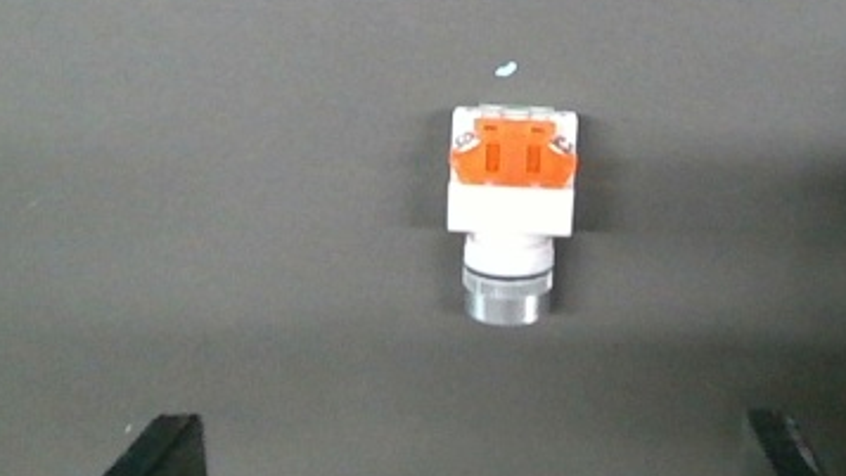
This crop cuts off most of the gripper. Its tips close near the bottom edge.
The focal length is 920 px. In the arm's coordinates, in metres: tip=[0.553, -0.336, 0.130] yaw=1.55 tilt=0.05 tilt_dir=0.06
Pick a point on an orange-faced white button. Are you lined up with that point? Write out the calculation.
Orange-faced white button: at (510, 211)
Where the gripper would land: (499, 284)
Error right in the picture ≈ 0.004 m
Error up in the picture ≈ 0.023 m
Picture right, in the arm's axes = (cos(yaw), sin(yaw)) = (cos(1.55), sin(1.55)) = (0.021, 1.000)
Picture up, in the arm's axes = (-sin(yaw), cos(yaw)) = (-1.000, 0.021)
Move = error right × picture right + error up × picture up = 0.004 × (0.021, 1.000) + 0.023 × (-1.000, 0.021) = (-0.023, 0.004) m
Target = tip + move = (0.553, -0.336) + (-0.023, 0.004) = (0.530, -0.332) m
Distance to move = √((-0.023)² + 0.004²) = 0.023 m
Lined up (within 0.02 m)? 0.023 ≥ 0.02, so no
